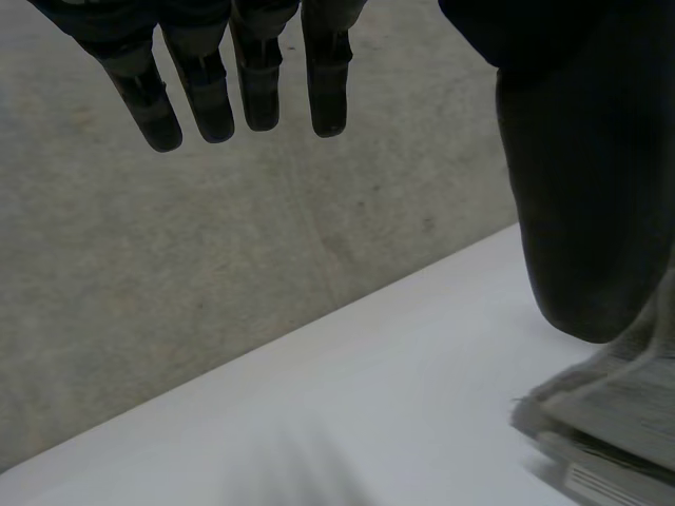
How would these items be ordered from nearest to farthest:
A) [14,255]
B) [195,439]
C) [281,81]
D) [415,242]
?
[195,439]
[14,255]
[281,81]
[415,242]

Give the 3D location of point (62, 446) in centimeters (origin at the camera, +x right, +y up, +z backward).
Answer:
(-38.1, -26.3, -56.6)

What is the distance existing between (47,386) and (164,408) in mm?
171

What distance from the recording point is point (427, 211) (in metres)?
0.763

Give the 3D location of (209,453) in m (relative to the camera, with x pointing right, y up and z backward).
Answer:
(-0.124, -0.189, -0.394)

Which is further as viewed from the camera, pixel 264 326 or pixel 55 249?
pixel 264 326

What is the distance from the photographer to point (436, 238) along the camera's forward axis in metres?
0.771

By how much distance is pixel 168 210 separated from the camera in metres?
0.612

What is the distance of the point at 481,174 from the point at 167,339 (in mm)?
630

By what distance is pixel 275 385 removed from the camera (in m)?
0.502

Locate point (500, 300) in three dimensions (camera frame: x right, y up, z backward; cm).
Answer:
(19.4, -5.3, -49.6)

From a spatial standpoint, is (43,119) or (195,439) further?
(43,119)

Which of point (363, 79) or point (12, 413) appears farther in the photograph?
point (363, 79)

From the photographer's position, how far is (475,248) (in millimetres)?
761

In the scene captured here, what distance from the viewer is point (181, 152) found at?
61.3cm

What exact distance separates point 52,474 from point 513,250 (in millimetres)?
699

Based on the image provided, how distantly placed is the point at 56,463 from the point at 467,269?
0.623 m

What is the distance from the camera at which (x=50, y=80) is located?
55.0 centimetres

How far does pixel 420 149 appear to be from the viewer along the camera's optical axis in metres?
0.749

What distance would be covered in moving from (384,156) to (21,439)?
2.262 feet

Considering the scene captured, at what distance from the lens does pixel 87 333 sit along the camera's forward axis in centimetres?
58.5

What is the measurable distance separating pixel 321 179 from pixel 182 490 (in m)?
0.483

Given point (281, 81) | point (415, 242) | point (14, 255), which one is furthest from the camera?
point (415, 242)
